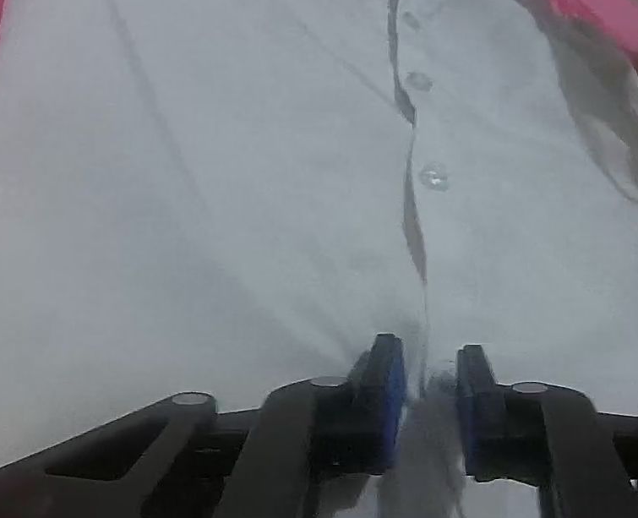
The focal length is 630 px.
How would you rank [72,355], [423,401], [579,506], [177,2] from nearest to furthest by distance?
1. [579,506]
2. [72,355]
3. [423,401]
4. [177,2]

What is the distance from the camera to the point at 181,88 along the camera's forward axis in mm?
175

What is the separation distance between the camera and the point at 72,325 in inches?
4.61

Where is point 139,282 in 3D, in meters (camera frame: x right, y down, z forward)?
(-0.039, 0.005, 0.132)

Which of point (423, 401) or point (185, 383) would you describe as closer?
point (185, 383)

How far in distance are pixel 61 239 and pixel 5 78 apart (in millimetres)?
50

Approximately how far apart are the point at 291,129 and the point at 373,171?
0.03 m

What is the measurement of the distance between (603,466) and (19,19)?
6.93 inches

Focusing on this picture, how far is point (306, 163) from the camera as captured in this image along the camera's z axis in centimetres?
18.4

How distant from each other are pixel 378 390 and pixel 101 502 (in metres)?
0.05

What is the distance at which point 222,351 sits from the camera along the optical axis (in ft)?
0.43

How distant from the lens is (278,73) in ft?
0.68

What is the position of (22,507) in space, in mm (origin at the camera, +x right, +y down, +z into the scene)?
(-38, 31, 69)

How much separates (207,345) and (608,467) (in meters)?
0.08

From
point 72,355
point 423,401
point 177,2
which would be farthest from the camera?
point 177,2

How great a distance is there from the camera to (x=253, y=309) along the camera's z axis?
0.471 ft

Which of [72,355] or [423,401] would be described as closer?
[72,355]

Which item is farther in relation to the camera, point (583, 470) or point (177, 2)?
point (177, 2)

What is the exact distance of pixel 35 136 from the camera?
13.5 centimetres

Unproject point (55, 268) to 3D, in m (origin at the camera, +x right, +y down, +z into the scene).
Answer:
(-0.054, 0.003, 0.122)

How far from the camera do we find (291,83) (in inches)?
8.10

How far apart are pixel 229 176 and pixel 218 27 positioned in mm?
69

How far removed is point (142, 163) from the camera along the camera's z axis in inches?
5.93
